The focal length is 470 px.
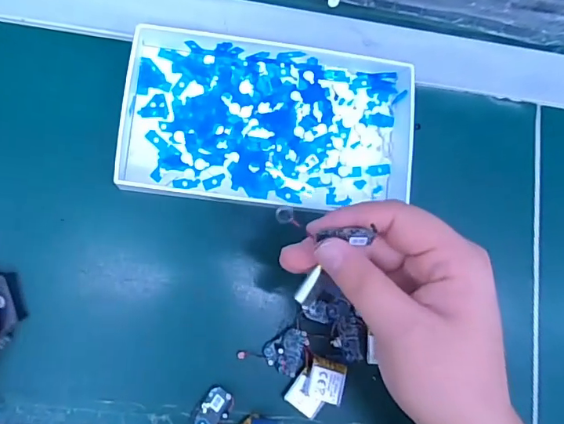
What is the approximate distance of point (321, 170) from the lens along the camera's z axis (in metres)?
0.307

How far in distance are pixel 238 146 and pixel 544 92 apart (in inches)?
8.76

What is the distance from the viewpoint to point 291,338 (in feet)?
0.956

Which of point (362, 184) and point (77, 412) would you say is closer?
point (77, 412)

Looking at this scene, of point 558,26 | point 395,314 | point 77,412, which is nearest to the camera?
point 395,314

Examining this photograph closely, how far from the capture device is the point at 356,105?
31.3 cm

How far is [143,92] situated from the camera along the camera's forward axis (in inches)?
11.35

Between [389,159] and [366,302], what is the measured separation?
128 millimetres

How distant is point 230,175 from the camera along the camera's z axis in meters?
0.295

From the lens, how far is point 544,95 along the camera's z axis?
1.149 ft

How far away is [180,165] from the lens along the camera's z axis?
0.289 metres

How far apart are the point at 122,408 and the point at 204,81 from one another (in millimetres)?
203

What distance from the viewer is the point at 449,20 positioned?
13.18 inches

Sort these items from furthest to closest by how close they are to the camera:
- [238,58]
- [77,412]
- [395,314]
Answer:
[238,58] → [77,412] → [395,314]

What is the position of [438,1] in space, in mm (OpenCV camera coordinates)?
(104, -141, 321)

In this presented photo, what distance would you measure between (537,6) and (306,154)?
18.1cm

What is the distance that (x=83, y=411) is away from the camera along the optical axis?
26.9cm

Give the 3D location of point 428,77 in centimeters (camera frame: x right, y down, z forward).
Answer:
(10.1, -9.4, 33.7)

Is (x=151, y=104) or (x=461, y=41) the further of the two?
(x=461, y=41)

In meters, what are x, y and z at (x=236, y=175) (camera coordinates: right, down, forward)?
(-0.029, -0.024, 0.296)

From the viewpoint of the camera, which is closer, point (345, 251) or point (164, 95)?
point (345, 251)

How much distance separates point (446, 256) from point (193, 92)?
17.8 centimetres

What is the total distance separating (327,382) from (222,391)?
0.063m
